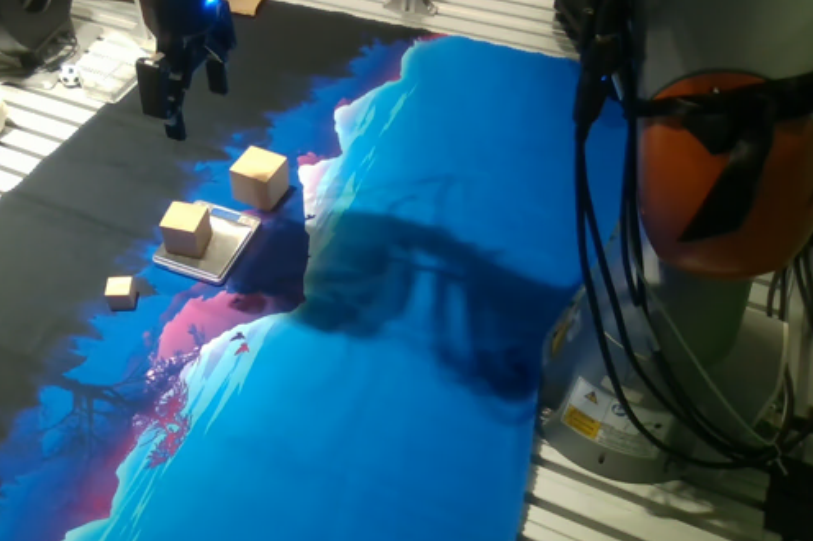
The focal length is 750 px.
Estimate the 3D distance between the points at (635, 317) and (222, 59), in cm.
49.3
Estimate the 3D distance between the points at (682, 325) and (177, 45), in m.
0.531
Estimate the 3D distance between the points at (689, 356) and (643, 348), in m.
0.037
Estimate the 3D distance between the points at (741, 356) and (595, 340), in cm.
11.9
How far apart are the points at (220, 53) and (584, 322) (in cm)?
46.1
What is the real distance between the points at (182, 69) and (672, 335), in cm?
52.2
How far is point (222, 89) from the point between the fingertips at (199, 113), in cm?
4.4
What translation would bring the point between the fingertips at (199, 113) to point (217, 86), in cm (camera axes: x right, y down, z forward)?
1.8, -3.6, 1.9
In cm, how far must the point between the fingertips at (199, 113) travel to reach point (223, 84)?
4.6
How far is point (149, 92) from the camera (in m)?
0.743
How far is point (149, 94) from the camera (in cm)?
74.4
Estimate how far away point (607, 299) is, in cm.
68.5
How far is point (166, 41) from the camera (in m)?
0.732
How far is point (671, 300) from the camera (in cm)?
65.6
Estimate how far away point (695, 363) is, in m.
0.652
